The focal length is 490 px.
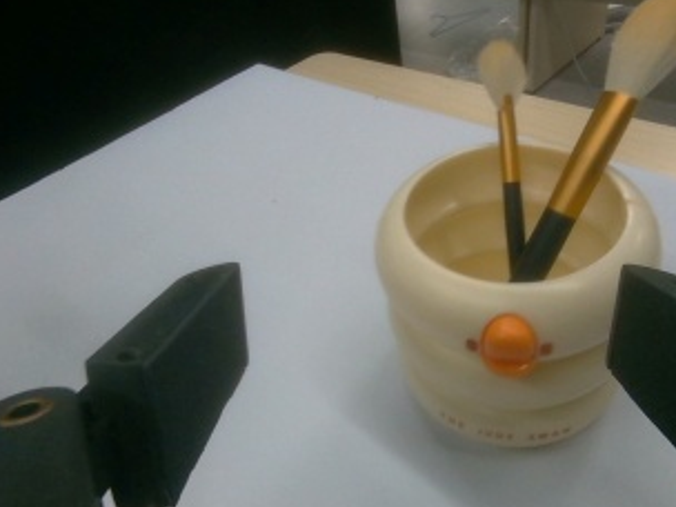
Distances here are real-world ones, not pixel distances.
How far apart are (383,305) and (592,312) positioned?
0.149 m

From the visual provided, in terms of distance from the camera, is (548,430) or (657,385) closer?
(657,385)

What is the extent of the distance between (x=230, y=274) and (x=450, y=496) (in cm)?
16.0

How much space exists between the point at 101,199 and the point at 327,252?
230 millimetres

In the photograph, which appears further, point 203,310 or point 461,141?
point 461,141

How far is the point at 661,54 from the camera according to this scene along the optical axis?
5.84 inches

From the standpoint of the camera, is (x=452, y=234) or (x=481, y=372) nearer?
(x=481, y=372)

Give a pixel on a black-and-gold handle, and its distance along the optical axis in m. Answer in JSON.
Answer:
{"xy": [510, 156], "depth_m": 0.191}

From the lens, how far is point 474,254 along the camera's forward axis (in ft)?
0.780

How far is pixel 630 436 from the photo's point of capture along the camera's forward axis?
197mm

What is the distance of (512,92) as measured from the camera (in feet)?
0.618

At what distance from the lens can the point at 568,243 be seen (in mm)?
206

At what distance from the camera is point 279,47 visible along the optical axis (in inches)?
44.25

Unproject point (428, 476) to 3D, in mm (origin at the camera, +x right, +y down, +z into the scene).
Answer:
(40, 97, 207)

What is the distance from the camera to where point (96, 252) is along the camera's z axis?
0.380 metres

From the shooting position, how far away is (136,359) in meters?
0.067

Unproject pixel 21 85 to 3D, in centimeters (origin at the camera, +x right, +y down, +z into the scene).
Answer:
(-48.8, -26.1, 79.4)

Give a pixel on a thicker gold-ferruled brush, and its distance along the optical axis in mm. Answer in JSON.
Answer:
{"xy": [601, 132], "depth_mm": 163}

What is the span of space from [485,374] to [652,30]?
12.8cm
